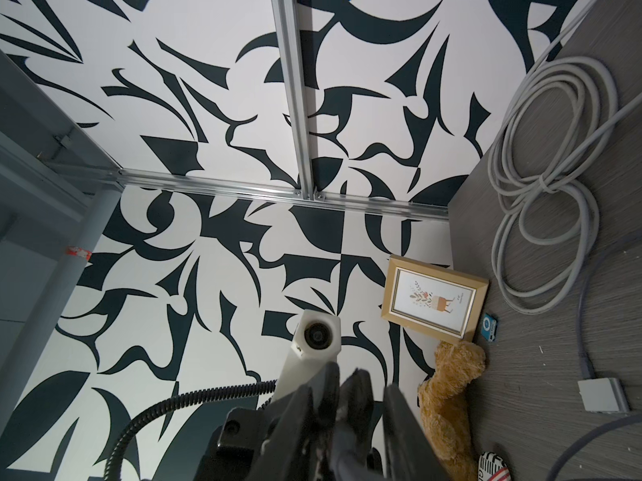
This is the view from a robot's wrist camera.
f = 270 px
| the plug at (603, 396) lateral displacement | 9.9 inches right |
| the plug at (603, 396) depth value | 10.7 inches |
